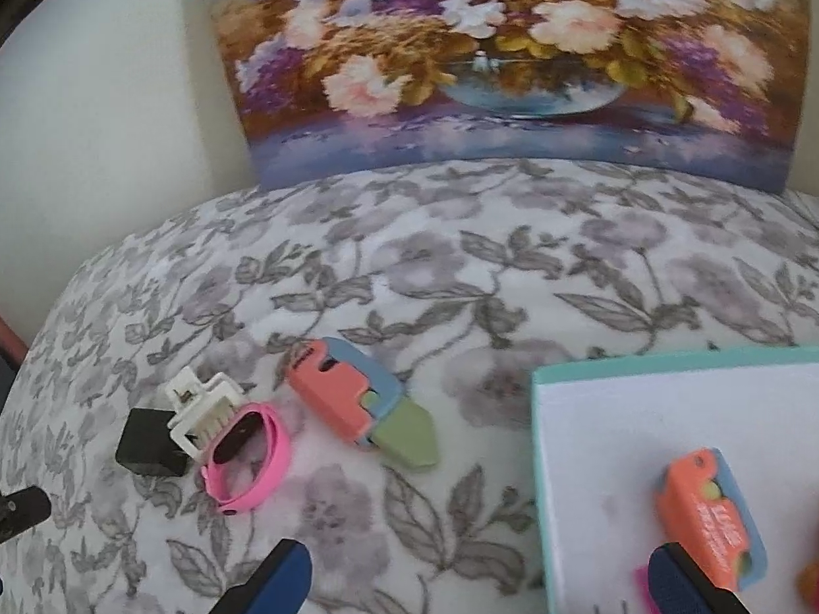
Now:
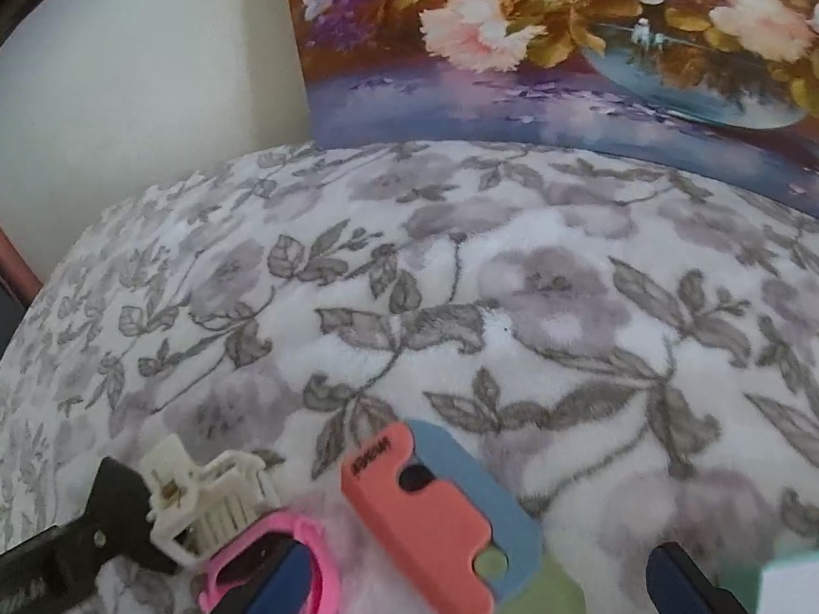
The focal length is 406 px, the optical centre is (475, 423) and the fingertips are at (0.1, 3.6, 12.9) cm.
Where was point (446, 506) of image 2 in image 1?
[344, 374]
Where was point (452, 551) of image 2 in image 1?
[347, 396]
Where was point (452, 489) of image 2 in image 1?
[348, 365]
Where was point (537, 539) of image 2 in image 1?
[396, 383]
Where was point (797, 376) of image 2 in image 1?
[606, 277]
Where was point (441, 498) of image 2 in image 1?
[341, 370]
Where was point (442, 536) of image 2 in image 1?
[341, 389]
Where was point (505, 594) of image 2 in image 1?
[378, 413]
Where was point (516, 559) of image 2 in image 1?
[383, 393]
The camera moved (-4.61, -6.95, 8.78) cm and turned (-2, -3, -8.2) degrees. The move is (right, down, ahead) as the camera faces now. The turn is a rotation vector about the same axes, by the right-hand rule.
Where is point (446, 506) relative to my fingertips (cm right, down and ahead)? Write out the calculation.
In image 1: (344, 374)
Lens distortion: small
Without the rotation = (344, 374) rotated by (2, 3, 8.2) degrees = (376, 344)
Disparity in y = 344 − 506 = -162 px
Pixels from centre = 344 − 423 = -79 px
Depth = (focal length × move down − pixels from centre × move ahead) ÷ disparity = (406 × (-6.95) − (-79) × 8.78) ÷ (-162) = (-2821.7 − (-693.62)) ÷ (-162) = -2128.08 ÷ (-162) = 13.1 cm
Right of the camera = (x − centre x) × depth ÷ focal length = (446 − 475) × 13.1 ÷ 406 = -0.9 cm
Down from the camera = (y − centre y) × depth ÷ focal length = (506 − 423) × 13.1 ÷ 406 = 2.7 cm
Offset = (right, down, depth) − fingertips = (-0.9, 2.7, 13.1) − (0.1, 3.6, 12.9) = (-1.0, -0.9, 0.2) cm
Is that point where the fingertips would close? yes
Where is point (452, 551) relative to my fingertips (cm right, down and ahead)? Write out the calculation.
In image 1: (347, 396)
Lens distortion: small
Without the rotation = (347, 396) rotated by (2, 3, 8.2) degrees = (376, 366)
Disparity in y = 366 − 551 = -185 px
Pixels from centre = 366 − 423 = -57 px
Depth = (focal length × move down − pixels from centre × move ahead) ÷ disparity = (406 × (-6.95) − (-57) × 8.78) ÷ (-185) = (-2821.7 − (-500.46)) ÷ (-185) = -2321.24 ÷ (-185) = 12.5 cm
Right of the camera ≈ -0.7 cm
Down from the camera ≈ 4.1 cm
Offset = (right, down, depth) − fingertips = (-0.7, 4.1, 12.5) − (0.1, 3.6, 12.9) = (-0.8, 0.5, -0.4) cm
Is that point where the fingertips would close? yes
